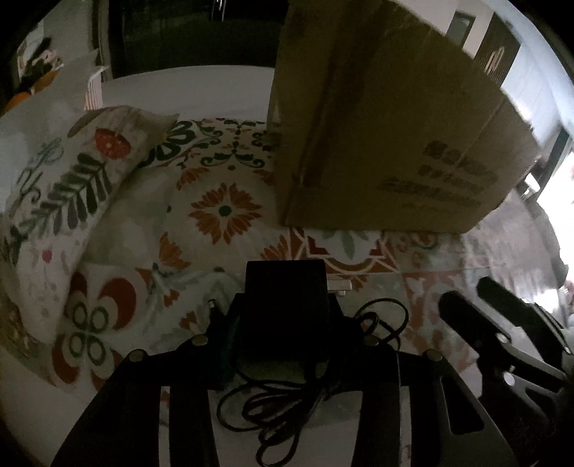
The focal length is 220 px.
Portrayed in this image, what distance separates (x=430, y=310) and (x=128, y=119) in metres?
0.298

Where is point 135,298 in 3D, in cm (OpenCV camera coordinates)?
(-9.3, 3.4, 11.2)

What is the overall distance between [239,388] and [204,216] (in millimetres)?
116

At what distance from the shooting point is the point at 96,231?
0.126 metres

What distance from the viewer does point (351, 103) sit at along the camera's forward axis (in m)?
0.078

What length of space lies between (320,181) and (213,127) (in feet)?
0.546

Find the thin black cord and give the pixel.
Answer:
(283, 406)

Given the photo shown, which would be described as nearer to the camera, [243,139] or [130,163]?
[130,163]

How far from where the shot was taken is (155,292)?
118 mm

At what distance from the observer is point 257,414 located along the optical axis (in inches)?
3.66

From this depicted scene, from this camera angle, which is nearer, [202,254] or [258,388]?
[258,388]

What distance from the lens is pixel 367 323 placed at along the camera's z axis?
0.431ft

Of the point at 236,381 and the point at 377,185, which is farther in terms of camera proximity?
the point at 377,185

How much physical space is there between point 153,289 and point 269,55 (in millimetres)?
560

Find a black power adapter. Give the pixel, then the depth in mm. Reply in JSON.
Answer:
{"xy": [287, 309], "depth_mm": 96}

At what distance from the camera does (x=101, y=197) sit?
0.113 m

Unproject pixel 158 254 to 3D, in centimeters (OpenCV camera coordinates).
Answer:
(-8.4, 0.7, 13.1)

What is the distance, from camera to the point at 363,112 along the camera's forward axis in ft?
0.267

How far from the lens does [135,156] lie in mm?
147
